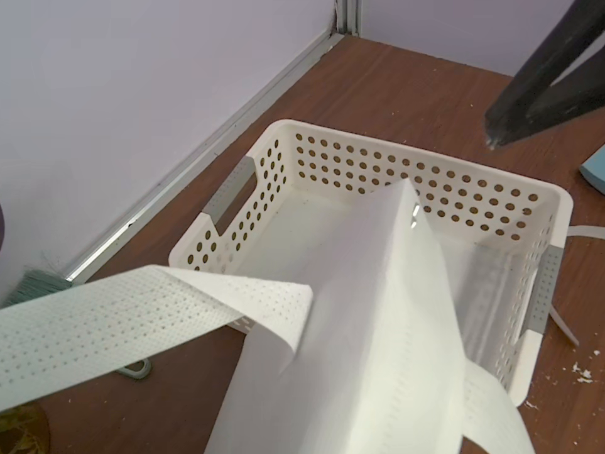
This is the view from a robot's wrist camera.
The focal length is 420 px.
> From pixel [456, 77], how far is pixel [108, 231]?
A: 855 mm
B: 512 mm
B
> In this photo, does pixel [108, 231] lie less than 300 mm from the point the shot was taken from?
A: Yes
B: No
B
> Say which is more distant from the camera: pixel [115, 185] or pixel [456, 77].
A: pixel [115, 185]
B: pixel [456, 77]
B
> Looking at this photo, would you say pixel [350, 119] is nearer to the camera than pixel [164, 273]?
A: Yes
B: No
B
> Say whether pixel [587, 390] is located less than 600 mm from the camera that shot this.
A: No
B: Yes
B
